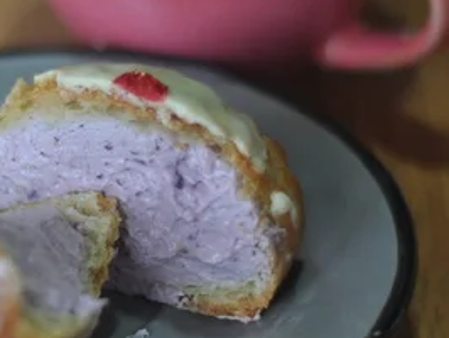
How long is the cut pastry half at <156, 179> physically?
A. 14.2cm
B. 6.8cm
B
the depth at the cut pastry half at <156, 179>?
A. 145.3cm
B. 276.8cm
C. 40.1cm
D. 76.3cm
C
